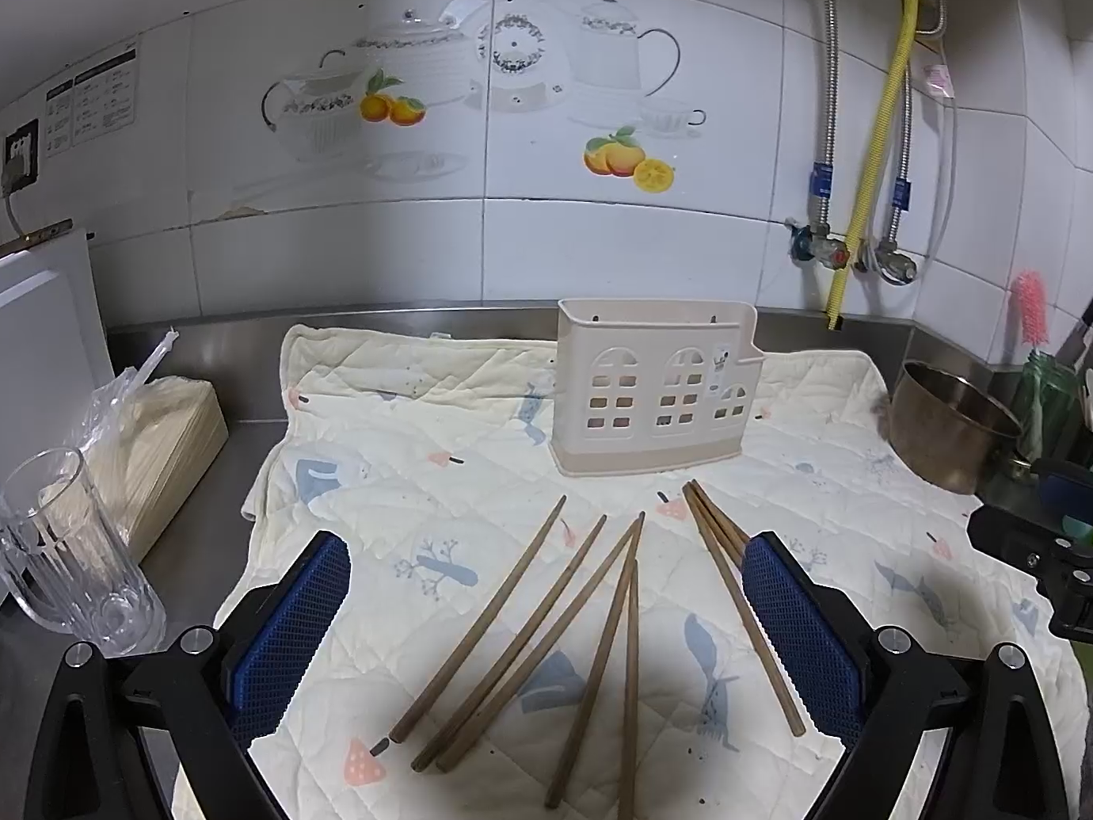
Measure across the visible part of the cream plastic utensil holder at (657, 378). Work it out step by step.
Real size ≈ 15.9 cm
Opposite edges: (656, 472), (658, 300)
Size in the image = √((658 − 656)² + (472 − 300)²) = 172 px
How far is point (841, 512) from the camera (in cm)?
38.5
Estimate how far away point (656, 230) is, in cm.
50.1
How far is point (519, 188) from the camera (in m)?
0.460
